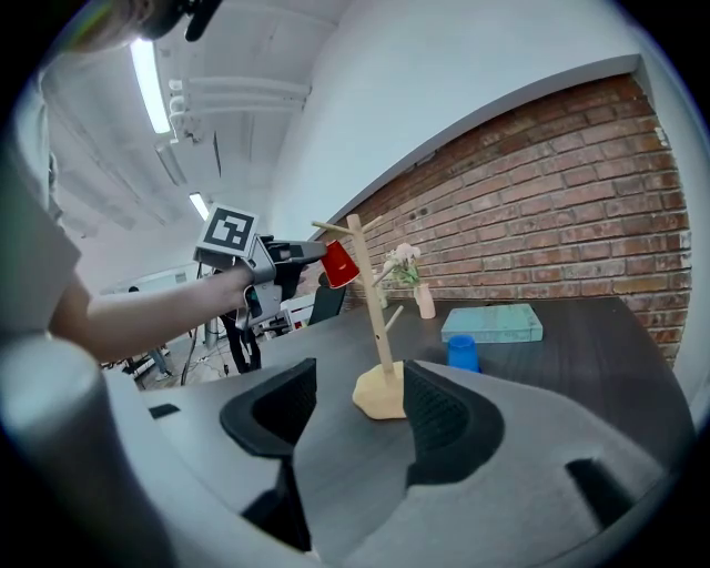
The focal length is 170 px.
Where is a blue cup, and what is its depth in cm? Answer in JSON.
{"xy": [463, 353], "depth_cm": 24.8}
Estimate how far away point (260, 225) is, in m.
4.45
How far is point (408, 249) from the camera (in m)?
0.60
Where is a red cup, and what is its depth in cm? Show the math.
Location: (340, 264)
Endpoints: (325, 273), (348, 256)
Span in the image = √((348 − 325)² + (273 − 256)²) = 29 px
True span ≈ 5.4 cm
Depth = focal length × true span / span in the image = 170 × 5.4 / 29 = 31.7 cm
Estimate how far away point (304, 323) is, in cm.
194.5
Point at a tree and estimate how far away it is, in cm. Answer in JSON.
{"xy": [376, 333], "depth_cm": 28.6}
